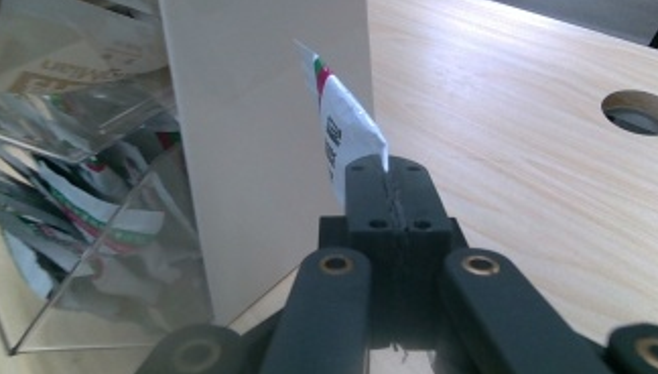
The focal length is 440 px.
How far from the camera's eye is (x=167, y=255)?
200mm

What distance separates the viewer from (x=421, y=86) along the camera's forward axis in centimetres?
35.6

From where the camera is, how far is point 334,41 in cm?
18.6

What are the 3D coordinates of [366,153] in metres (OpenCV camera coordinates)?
(0.010, -0.009, 0.115)

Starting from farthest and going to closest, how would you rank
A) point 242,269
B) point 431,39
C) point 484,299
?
point 431,39
point 242,269
point 484,299

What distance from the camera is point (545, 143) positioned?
0.30 m

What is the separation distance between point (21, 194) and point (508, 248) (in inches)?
9.77

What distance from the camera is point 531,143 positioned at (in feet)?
0.98

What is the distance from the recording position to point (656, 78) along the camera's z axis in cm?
32.4

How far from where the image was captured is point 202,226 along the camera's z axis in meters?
0.19

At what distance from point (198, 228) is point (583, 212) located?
0.717 feet

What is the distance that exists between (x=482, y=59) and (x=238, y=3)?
276 mm

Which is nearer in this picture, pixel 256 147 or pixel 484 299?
pixel 484 299

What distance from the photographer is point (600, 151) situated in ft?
0.94

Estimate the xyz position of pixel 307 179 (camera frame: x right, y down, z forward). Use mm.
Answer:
(-10, -4, 224)

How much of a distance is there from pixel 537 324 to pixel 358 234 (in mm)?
32

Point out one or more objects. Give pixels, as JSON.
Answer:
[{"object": "clear box", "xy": [116, 253]}, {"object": "small packet", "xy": [340, 131]}]

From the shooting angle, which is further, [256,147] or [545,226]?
[545,226]
